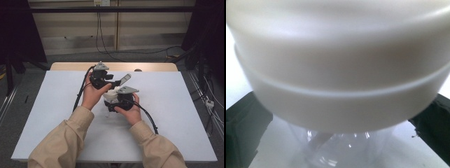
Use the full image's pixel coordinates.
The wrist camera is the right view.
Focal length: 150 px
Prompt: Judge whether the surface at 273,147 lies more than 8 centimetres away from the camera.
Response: Yes.

